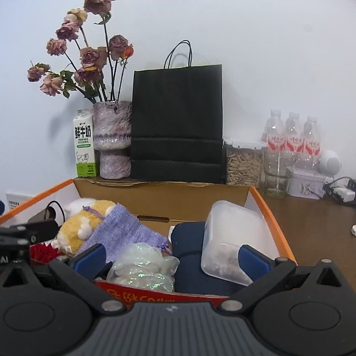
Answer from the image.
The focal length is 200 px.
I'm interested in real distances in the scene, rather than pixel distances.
[INFO] pixel [67, 152] to pixel [21, 85] straight line: 50 centimeters
[INFO] farther of pixel [21, 85] and the cardboard box at [268, 211]: pixel [21, 85]
[INFO] pixel [176, 129] camera distance: 52 centimeters
[INFO] distant one of pixel [220, 255], pixel [67, 152]: pixel [67, 152]
[INFO] depth of pixel [231, 183]: 53 centimeters
[INFO] pixel [293, 197] depth estimate: 46 centimeters
